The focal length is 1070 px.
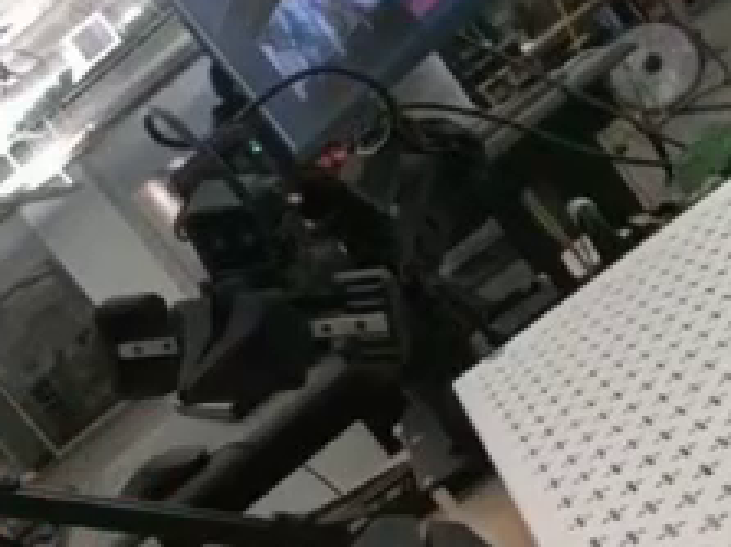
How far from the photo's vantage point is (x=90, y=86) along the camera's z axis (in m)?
5.34

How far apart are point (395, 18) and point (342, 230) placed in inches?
20.38

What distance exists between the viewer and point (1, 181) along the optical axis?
16.827ft

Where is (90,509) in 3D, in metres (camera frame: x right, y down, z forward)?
(-0.201, 0.172, 0.754)

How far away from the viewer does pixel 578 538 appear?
259mm

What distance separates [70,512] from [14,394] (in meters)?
4.43

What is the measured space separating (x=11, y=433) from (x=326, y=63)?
403.8cm

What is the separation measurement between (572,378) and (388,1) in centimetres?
85.5

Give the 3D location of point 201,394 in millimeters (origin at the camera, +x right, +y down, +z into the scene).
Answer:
(-88, 65, 564)

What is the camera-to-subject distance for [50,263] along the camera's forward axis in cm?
509.8

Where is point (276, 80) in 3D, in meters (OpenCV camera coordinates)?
(-0.124, -0.265, 1.503)

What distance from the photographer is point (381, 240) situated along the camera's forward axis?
72.4cm

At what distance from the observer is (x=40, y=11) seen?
517.3cm

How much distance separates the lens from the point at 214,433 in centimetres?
116.6

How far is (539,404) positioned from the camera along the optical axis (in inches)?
14.34

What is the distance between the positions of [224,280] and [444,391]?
21.2 cm

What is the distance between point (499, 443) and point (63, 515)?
49.3 cm

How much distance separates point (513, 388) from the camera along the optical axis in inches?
15.69
